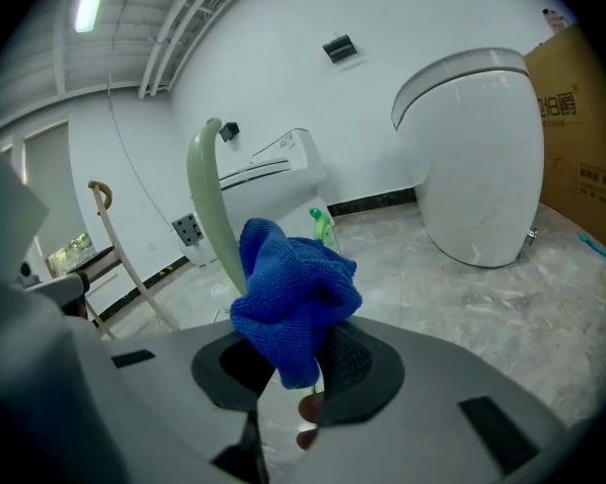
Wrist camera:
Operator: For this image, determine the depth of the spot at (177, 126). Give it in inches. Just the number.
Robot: 59.2
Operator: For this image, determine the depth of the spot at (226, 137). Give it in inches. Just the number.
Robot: 45.5
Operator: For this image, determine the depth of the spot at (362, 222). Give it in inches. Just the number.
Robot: 33.9
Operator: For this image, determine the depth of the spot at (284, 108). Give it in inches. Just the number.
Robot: 35.7
